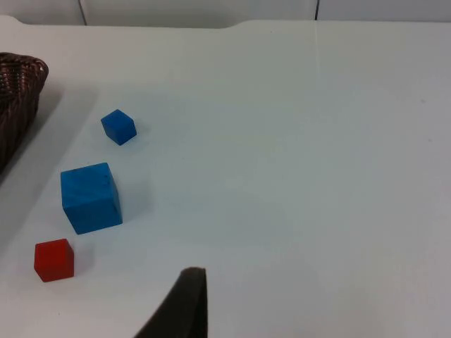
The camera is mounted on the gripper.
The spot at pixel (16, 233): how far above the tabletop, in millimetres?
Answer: about 0 millimeters
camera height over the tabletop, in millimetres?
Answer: about 385 millimeters
